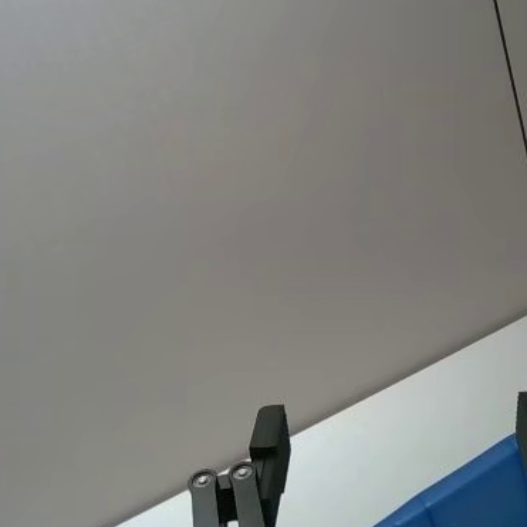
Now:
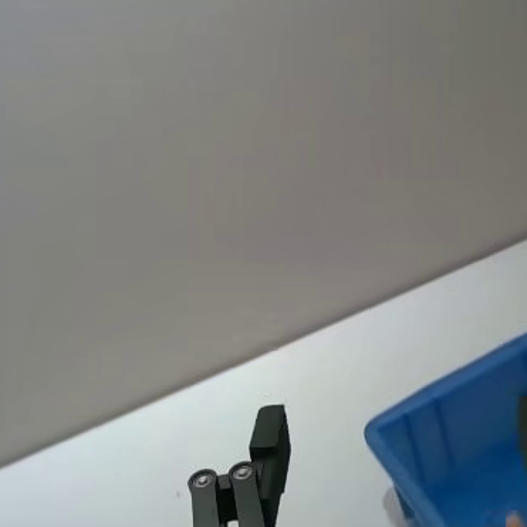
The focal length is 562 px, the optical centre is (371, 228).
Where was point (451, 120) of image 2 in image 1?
[437, 206]
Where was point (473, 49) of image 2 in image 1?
[454, 137]
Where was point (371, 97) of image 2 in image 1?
[357, 190]
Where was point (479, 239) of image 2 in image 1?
[473, 320]
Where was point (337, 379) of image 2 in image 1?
[334, 480]
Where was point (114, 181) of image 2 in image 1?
[105, 288]
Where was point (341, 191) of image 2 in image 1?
[332, 282]
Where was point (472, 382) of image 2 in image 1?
[467, 488]
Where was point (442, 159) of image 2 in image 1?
[431, 245]
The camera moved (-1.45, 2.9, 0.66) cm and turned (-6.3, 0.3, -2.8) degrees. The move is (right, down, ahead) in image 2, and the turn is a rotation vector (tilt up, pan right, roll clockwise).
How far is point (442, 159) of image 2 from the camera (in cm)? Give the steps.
Same point in image 1: (431, 245)
Lens distortion: small
Without the rotation = (431, 245) rotated by (6.3, -0.3, 2.8) degrees = (429, 186)
Disparity in y = 186 - 159 = 27 px
Pixels from centre = 186 - 228 = -42 px
Depth = (focal length * move down - pixels from centre * move ahead) / disparity = (562 * 2.9 - (-42) * 0.66) / 27 = (1629.8 - (-27.72)) / 27 = 1657.52 / 27 = 61.4 cm
